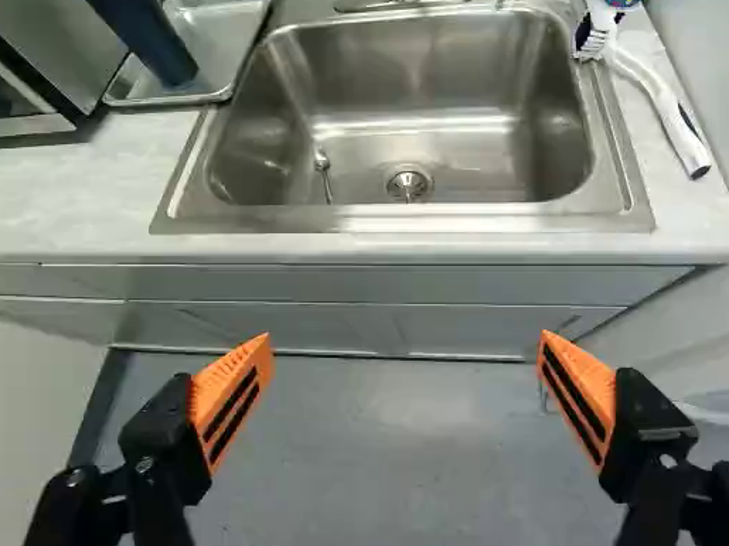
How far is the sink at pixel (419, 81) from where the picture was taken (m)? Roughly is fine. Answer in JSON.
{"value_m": 0.69}
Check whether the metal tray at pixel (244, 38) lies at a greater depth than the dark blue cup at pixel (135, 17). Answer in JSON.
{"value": true}
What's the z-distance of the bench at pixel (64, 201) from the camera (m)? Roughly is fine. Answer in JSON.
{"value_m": 0.55}
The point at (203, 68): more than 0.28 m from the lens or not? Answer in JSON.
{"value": true}
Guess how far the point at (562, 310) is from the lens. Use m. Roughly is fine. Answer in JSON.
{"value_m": 0.56}
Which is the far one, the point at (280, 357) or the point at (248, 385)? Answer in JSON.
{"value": "point at (280, 357)"}
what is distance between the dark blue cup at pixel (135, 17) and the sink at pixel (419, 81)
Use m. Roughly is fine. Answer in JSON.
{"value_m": 0.48}
